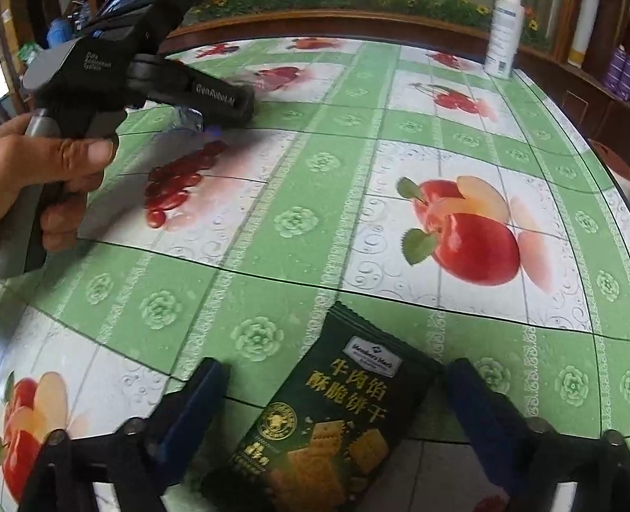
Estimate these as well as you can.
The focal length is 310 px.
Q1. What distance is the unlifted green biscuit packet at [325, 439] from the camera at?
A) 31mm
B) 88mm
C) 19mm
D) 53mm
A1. B) 88mm

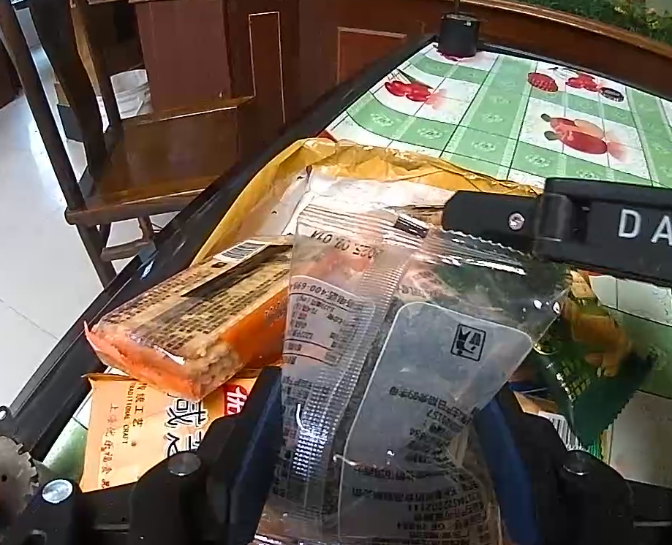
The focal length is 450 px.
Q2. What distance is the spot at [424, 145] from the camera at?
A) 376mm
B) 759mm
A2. A) 376mm

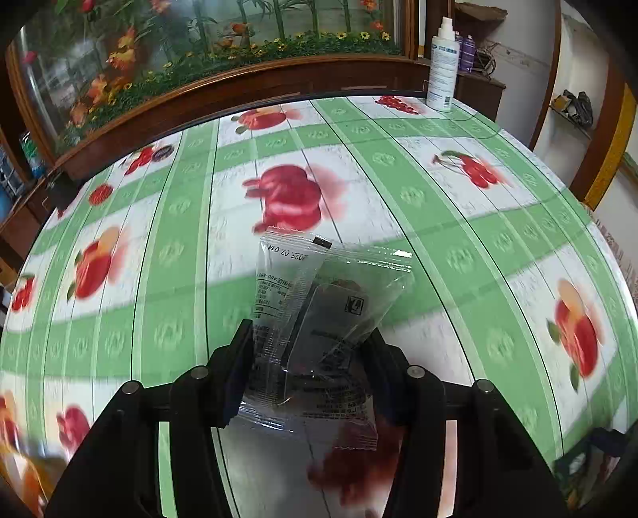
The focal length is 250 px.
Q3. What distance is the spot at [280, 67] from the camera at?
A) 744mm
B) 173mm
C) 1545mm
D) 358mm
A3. A) 744mm

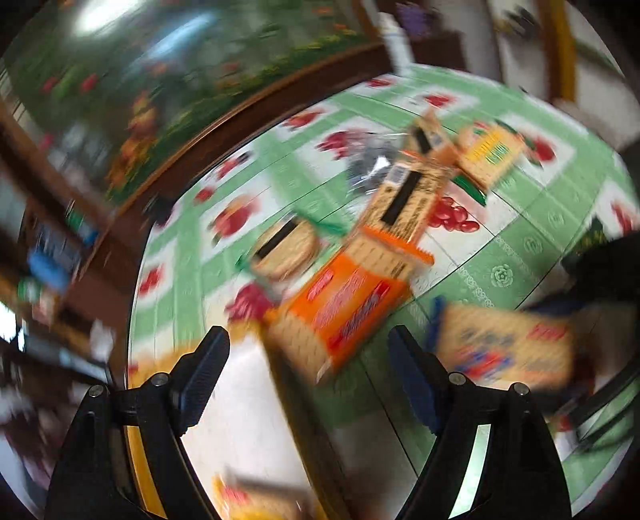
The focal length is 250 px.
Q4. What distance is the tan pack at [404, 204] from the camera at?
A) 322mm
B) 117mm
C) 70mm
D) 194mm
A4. D) 194mm

